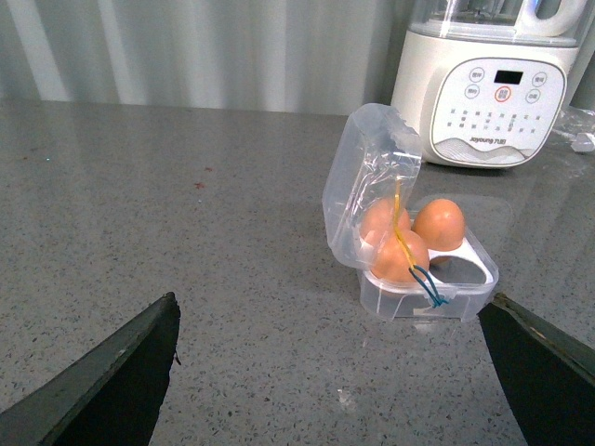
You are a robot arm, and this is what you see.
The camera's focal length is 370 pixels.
Relative to the egg at 439,223, which way, left or right in the camera view, is the gripper's sideways misalignment?
=> Left
If I widen the canvas only on the side where the white blender lies relative to the gripper, do I extend the left or right edge?
=> Right
Were both items moved onto the same ray from the camera without changing their distances, which would be the occluder, the egg at 439,223 or the white blender?
=> The egg
Is the sign of range_to(the egg at 439,223) minus range_to(the white blender) positive or negative?
=> Negative
In a sideways sweep starting at the far right edge of the camera view, does the gripper line up with the white blender after or before its current spot?
=> Before
If a loop walks image rows from top to bottom, which of the white blender or the egg at 439,223 does it hit last?
=> The egg
